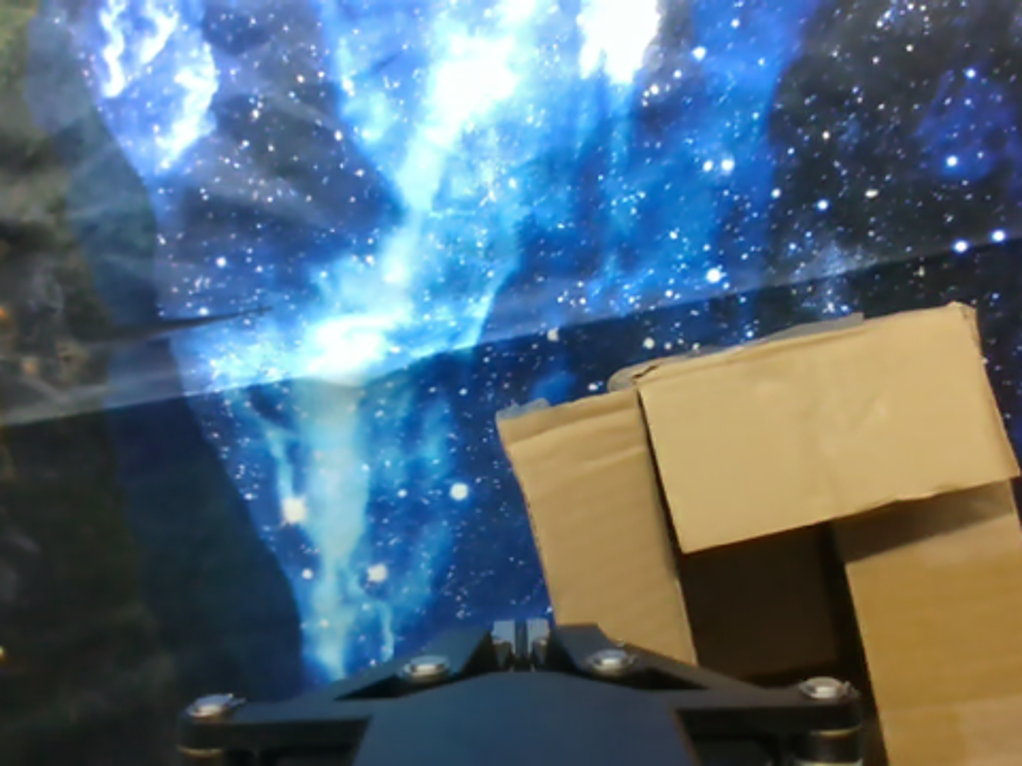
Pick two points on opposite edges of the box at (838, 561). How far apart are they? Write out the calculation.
True span ≈ 15.5 cm
Endpoints: (556, 613), (1021, 529)
Apparent span = √((1021 - 556)² + (613 - 529)²) = 473 px
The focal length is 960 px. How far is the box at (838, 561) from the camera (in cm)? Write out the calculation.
Distance from the camera = focal length × true span / apparent span = 960 × 15.5 / 473 = 31.5 cm
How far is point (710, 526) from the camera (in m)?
0.299
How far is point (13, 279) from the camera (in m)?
0.441
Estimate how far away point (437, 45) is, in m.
0.442
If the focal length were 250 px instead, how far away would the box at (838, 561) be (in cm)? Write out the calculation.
Distance from the camera = focal length × true span / apparent span = 250 × 15.5 / 473 = 8.2 cm
